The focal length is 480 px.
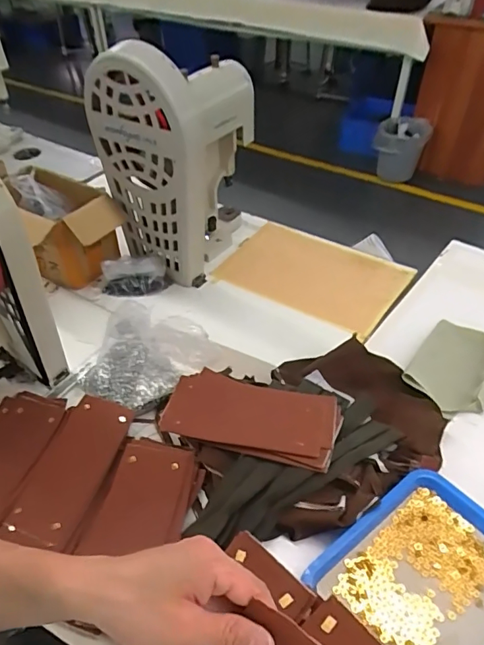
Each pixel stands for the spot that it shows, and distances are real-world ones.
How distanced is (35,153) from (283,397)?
1212 millimetres

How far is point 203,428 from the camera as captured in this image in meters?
0.753

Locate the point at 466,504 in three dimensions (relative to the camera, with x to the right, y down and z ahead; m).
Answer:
(0.324, 0.265, 0.697)

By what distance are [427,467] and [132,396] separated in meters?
0.489

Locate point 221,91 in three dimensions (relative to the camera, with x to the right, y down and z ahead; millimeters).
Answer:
(-44, -458, 1020)

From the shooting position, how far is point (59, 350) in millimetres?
886

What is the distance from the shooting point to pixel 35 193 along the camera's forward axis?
101.2 centimetres

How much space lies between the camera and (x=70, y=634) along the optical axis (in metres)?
0.577

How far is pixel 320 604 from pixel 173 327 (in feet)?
1.569

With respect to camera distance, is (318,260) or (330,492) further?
(318,260)

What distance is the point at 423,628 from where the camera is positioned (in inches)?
23.07

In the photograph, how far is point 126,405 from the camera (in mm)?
805

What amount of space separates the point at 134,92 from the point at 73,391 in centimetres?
53.9

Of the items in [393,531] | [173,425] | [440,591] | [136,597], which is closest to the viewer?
[136,597]

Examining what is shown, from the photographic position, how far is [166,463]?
2.425 ft

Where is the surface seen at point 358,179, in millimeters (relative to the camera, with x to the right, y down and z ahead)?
(549, -671, 2437)

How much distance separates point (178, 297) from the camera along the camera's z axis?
1074mm

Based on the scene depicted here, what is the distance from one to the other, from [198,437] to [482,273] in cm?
72.5

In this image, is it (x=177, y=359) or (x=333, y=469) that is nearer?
(x=333, y=469)

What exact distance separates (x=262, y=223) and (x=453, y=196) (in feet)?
4.694

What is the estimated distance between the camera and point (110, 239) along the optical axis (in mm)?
1054

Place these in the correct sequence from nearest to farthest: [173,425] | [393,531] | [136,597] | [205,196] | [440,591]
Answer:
[136,597] → [440,591] → [393,531] → [173,425] → [205,196]

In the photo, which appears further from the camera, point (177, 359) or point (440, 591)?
point (177, 359)
